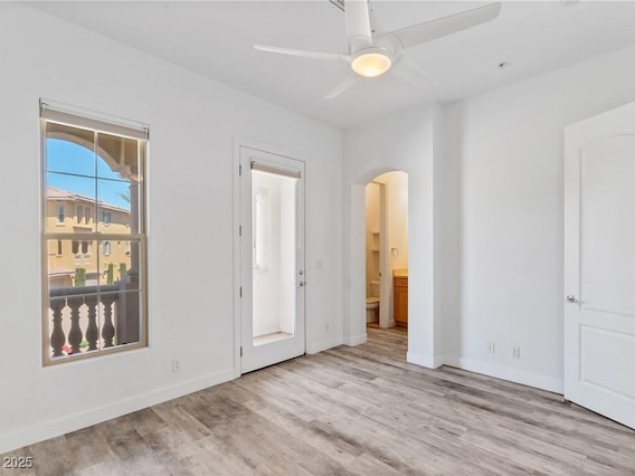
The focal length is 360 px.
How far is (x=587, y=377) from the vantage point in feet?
9.50

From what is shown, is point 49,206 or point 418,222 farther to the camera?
point 418,222

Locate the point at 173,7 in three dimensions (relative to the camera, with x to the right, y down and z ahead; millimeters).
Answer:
(-1001, -1612, 2511)

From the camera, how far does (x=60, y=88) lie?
270cm

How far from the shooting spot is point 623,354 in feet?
8.69

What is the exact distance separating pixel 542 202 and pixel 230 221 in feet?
10.2

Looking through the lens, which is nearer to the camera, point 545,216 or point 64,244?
point 64,244

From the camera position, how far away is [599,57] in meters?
3.04

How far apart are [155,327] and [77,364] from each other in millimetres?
604

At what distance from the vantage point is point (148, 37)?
288 centimetres

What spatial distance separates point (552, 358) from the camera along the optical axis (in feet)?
10.9

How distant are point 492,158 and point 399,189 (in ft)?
8.39

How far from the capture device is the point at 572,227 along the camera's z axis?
119 inches

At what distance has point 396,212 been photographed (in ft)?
20.8

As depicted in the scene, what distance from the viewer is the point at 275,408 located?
306cm

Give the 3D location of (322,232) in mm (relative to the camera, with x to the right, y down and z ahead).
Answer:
(72, -67, 4781)

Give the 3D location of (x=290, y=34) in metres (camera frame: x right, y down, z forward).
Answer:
(-0.21, -1.58, 2.76)

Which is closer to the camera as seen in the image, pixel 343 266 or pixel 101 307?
pixel 101 307

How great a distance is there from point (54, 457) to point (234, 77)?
336 centimetres

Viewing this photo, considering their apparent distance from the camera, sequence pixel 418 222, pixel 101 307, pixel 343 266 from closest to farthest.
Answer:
pixel 101 307 → pixel 418 222 → pixel 343 266

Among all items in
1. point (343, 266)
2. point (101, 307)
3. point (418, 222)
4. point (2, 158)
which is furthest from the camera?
point (343, 266)

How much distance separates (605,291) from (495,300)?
106 cm

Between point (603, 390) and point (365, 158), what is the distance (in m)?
3.47
